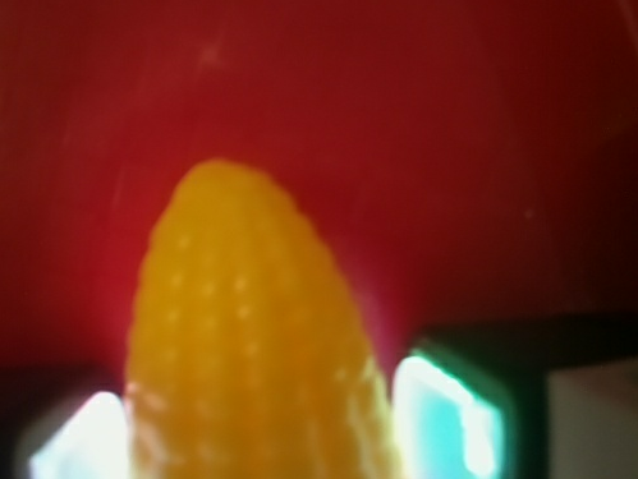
### Checking: how far is the point at x=533, y=73 from my camera right now?
(a) 89 mm
(b) 63 mm
(b)

### Determine the distance from the point at x=458, y=286 to the point at x=533, y=73.
(a) 62 mm
(b) 34 mm
(c) 18 mm
(b)

### Q: distance between the point at x=421, y=189 and the point at x=27, y=15?
(a) 61 mm
(b) 37 mm
(a)

### What's the camera depth reading for the point at x=522, y=205?
(a) 107 mm
(b) 69 mm
(c) 167 mm
(d) 44 mm
(b)

### Guess how far the point at x=458, y=286 is from the lens.
(a) 70 mm
(b) 256 mm
(c) 134 mm
(a)

### Let me check the distance from the point at x=522, y=205 to the point at x=105, y=13.
(a) 428 mm
(b) 125 mm
(c) 67 mm
(d) 231 mm
(c)

### For this image, is the point at x=27, y=15 less than 20 mm away from the camera?
(a) No
(b) Yes
(a)

### At what distance from the camera does the point at x=105, y=13 appear?
(a) 26 mm
(b) 52 mm
(b)

